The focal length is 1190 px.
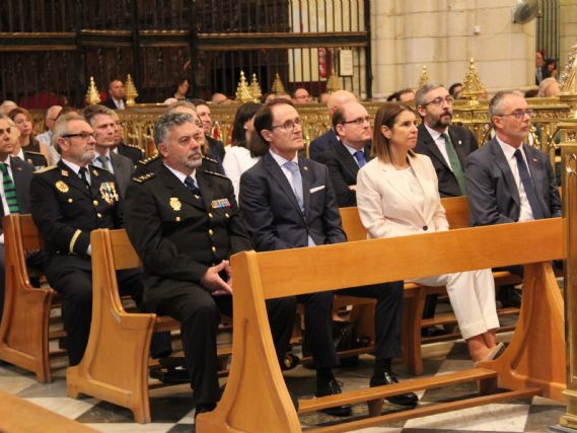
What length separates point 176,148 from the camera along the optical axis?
5.56m

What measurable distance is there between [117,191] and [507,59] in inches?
351

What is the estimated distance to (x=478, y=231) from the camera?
495cm

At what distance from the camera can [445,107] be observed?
7.19 meters

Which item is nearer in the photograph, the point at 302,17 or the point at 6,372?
the point at 6,372

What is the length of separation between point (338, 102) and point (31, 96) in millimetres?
5935

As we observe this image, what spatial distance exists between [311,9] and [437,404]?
10.7 m

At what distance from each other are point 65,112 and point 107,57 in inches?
244

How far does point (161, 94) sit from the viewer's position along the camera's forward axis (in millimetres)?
13912

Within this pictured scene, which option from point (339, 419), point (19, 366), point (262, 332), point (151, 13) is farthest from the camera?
point (151, 13)

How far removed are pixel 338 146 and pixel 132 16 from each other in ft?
23.0

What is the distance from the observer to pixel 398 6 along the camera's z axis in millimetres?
14526

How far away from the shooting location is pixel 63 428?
339 cm

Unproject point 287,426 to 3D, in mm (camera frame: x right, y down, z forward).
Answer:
(-4, 746, 4223)

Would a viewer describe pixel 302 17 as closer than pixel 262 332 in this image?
No

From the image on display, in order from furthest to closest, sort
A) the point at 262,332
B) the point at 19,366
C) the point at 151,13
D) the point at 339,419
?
the point at 151,13 > the point at 19,366 > the point at 339,419 > the point at 262,332

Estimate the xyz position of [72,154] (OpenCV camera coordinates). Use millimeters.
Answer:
(-1140, -326, 6270)

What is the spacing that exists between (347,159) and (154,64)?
738cm

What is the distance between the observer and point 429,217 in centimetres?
607

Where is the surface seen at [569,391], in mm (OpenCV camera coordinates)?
(1060, 662, 4476)

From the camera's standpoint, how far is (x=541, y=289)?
5175 millimetres

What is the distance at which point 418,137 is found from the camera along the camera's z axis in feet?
23.4

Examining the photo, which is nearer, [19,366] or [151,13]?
[19,366]
